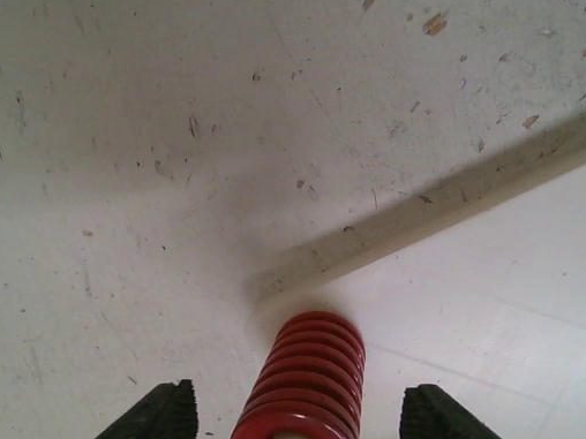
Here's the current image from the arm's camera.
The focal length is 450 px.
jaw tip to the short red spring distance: 0.7 centimetres
